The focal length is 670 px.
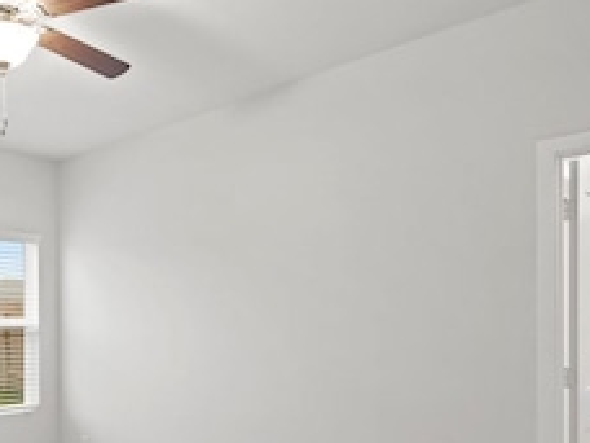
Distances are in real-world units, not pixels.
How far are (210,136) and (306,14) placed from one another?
135 cm

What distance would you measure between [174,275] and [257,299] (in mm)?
728

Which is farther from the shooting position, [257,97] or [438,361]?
[257,97]

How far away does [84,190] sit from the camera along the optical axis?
5.21m

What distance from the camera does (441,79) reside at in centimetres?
363

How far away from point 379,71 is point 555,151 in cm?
96

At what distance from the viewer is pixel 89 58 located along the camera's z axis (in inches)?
108

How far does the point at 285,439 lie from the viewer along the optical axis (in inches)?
153

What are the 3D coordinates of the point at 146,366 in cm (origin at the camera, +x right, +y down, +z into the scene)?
(-107, 103, 462)

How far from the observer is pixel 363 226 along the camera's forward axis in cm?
377

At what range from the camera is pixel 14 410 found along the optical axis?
4.77m

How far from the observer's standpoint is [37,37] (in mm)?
2530

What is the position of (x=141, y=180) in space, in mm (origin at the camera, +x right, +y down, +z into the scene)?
(-1136, -298, 4831)

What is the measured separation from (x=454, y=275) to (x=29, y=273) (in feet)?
10.8

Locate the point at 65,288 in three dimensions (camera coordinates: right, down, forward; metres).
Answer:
(-1.88, 0.54, 5.23)

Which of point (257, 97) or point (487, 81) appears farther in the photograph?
point (257, 97)

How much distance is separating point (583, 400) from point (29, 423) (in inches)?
147

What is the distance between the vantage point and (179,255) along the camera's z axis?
453 cm

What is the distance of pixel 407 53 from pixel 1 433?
373 centimetres

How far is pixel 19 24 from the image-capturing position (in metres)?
2.43
